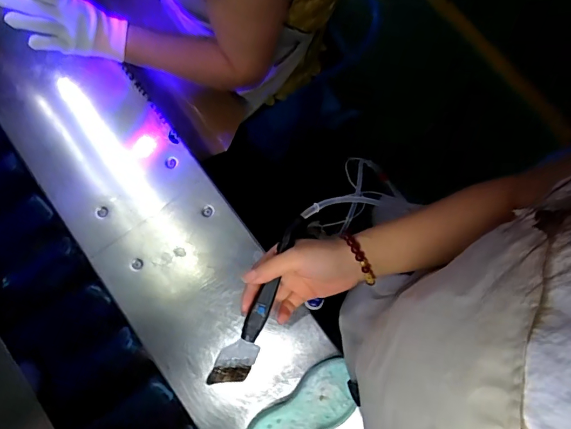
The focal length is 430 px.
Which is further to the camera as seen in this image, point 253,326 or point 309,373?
point 309,373

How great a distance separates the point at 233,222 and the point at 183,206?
3.44 inches

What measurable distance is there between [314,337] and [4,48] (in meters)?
0.76

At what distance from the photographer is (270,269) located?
39.6 centimetres

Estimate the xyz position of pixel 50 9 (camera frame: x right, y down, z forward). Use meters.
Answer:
(-0.309, -0.268, 0.564)

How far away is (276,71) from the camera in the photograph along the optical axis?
2.713ft

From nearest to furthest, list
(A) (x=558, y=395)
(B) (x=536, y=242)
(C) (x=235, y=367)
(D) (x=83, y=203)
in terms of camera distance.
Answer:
(A) (x=558, y=395)
(B) (x=536, y=242)
(C) (x=235, y=367)
(D) (x=83, y=203)

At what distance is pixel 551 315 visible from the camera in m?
0.20

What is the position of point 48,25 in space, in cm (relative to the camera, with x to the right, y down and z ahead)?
(-31.6, -25.2, 57.1)

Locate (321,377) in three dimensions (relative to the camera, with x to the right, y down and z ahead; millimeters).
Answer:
(54, 242, 637)

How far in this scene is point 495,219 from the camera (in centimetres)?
39.8

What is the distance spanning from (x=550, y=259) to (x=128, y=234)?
2.064 feet

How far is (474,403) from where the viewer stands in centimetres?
20.9

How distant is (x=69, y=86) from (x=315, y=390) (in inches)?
48.50

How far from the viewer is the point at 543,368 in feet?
0.61

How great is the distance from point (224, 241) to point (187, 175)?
0.13 metres

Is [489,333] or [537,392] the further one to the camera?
[489,333]

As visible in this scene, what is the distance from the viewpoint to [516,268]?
0.746 ft

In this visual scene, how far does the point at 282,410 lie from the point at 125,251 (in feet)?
1.15

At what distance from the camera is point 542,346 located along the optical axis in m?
0.19

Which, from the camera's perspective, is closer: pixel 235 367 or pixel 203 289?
pixel 235 367

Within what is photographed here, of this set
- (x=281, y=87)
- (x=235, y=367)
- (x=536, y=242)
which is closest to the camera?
(x=536, y=242)

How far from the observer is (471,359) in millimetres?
222
